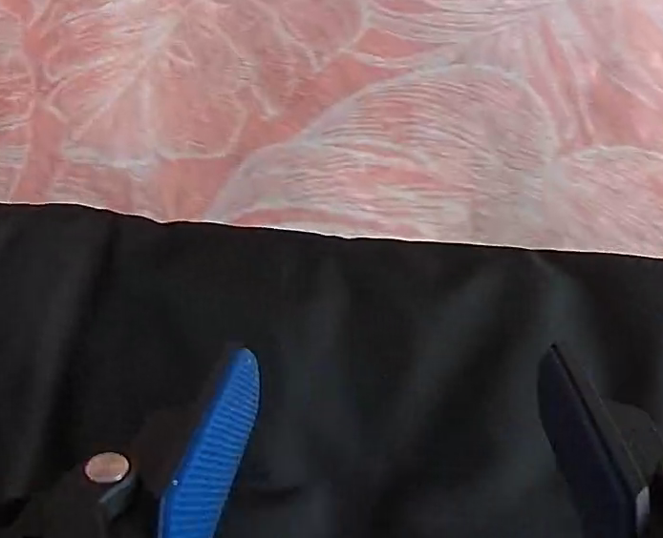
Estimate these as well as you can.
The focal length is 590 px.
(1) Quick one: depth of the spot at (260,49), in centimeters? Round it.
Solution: 30 centimeters
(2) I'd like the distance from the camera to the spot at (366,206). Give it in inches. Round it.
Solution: 10 inches
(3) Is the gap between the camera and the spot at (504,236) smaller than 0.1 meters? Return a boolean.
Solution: false
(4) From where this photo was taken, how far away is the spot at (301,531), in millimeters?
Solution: 166 millimeters
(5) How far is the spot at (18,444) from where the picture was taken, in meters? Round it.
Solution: 0.19 meters
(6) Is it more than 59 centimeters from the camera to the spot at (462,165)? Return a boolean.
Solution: false
